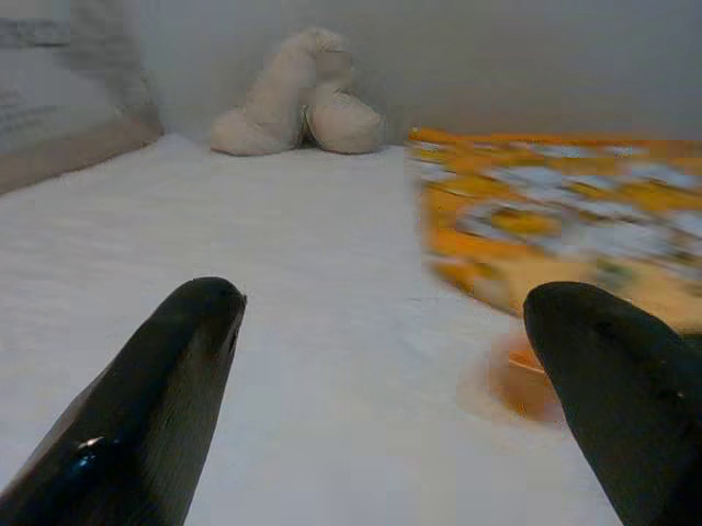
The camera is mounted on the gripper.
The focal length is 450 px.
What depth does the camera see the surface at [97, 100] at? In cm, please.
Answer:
Looks like 104.4 centimetres.
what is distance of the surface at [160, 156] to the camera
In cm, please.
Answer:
Somewhere near 105.1 centimetres.
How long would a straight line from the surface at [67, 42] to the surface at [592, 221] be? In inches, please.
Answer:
I'd say 44.8 inches.
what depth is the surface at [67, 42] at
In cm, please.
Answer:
98.6 centimetres or so.
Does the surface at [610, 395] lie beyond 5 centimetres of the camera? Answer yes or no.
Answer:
yes
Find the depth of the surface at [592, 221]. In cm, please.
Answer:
Estimated at 66.2 centimetres.
